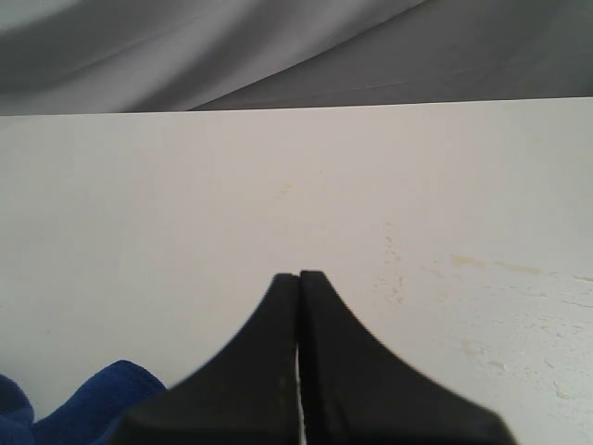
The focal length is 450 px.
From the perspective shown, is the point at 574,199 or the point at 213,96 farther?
the point at 213,96

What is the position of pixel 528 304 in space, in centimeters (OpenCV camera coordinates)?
(17.3, 7.6, 34.2)

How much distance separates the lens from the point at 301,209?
0.46 meters

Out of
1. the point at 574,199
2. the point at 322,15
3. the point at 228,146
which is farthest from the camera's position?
the point at 322,15

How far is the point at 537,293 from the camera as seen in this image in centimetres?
35.0

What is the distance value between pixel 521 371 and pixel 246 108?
1.02 metres

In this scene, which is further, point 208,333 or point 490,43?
point 490,43

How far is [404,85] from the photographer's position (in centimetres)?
116.7

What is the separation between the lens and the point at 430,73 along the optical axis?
1149 mm

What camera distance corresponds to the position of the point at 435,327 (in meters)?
0.33

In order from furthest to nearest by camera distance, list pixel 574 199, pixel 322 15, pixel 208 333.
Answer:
pixel 322 15, pixel 574 199, pixel 208 333

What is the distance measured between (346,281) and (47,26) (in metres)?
1.02

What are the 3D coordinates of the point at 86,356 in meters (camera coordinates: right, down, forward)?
(-0.149, 0.110, 0.329)

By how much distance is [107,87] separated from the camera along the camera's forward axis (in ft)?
3.84

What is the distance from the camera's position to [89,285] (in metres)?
0.39

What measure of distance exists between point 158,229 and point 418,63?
2.936ft

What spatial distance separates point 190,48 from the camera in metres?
1.11

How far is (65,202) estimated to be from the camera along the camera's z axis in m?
0.50

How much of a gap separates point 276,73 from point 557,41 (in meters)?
0.67

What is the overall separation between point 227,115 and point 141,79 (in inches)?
22.70

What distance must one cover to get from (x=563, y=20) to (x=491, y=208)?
0.87 meters

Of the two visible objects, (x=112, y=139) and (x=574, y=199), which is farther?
(x=112, y=139)

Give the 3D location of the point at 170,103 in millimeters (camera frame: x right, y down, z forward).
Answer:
(-324, -256, 1188)
